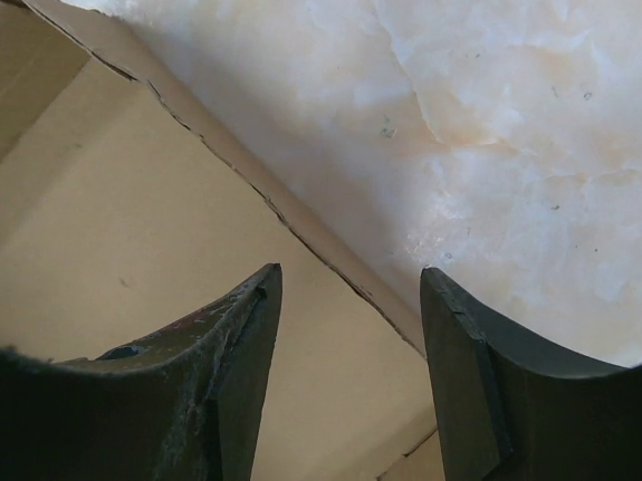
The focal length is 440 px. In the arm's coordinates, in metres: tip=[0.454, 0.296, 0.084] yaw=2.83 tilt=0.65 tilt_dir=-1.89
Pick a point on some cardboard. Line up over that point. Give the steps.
Cardboard: at (130, 229)
Where the gripper would land: (346, 231)
Error right in the picture ≈ -0.103 m
Error up in the picture ≈ -0.001 m
Picture right, in the arm's axes = (cos(yaw), sin(yaw)) = (cos(2.83), sin(2.83)) = (-0.952, 0.307)
Picture up, in the arm's axes = (-sin(yaw), cos(yaw)) = (-0.307, -0.952)
Move = error right × picture right + error up × picture up = -0.103 × (-0.952, 0.307) + (-0.001) × (-0.307, -0.952) = (0.098, -0.031) m
Target = tip + move = (0.454, 0.296) + (0.098, -0.031) = (0.552, 0.265) m
Distance to move = √(0.098² + (-0.031)²) = 0.103 m
Lined up already (within 0.02 m)? 0.103 ≥ 0.02, so no
